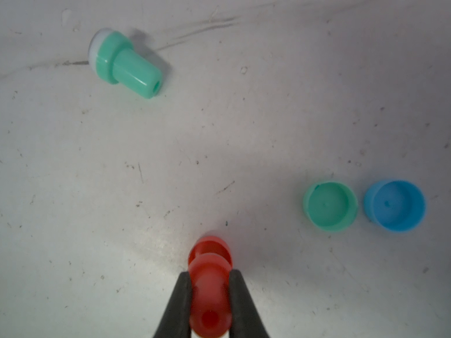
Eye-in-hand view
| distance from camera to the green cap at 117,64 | 10.6 cm |
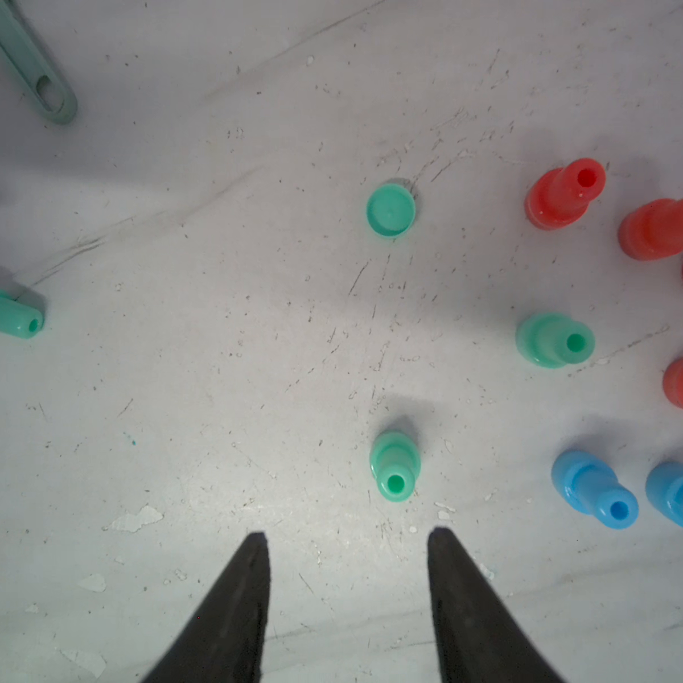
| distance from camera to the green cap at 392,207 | 20.9 cm |
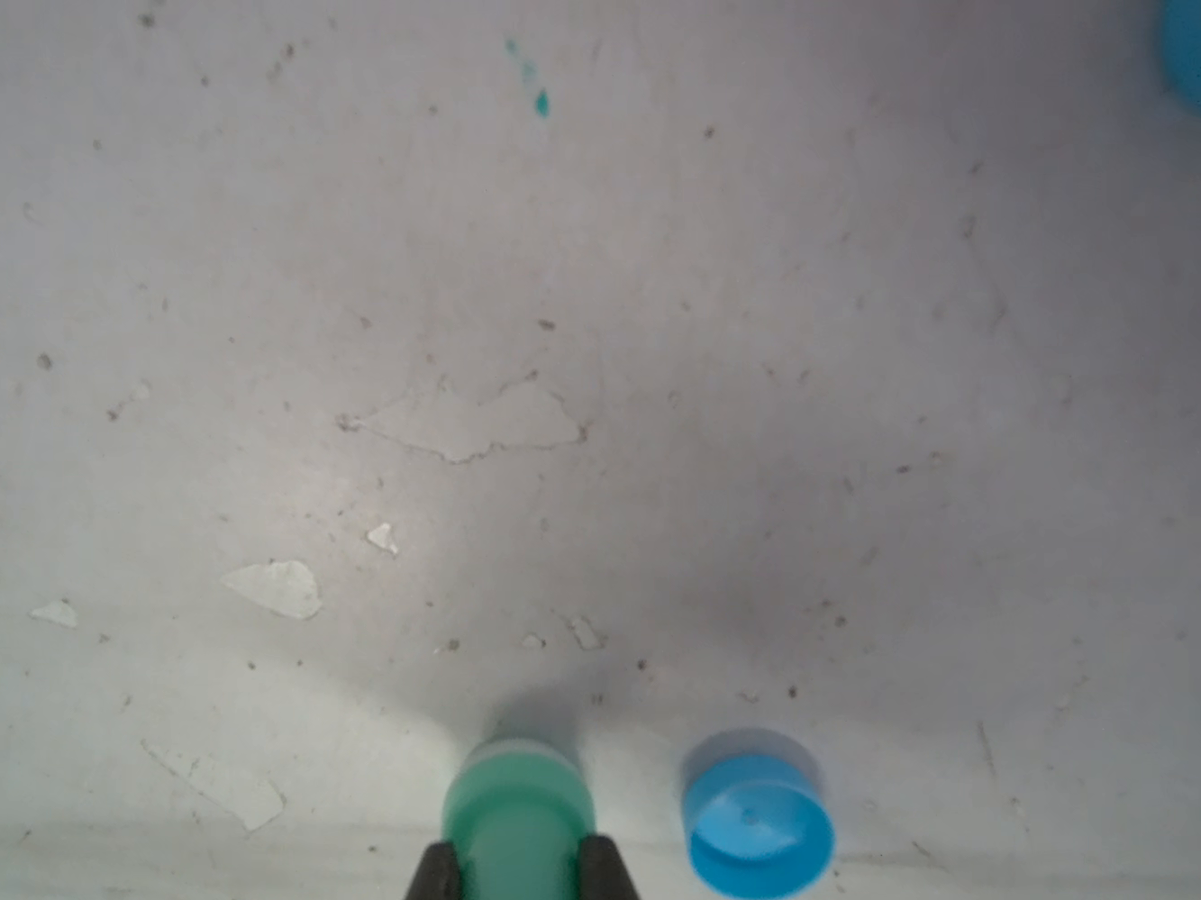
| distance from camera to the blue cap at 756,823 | 11.5 cm |
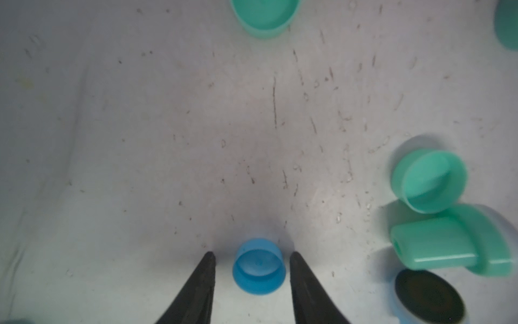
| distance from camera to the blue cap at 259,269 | 9.6 cm |
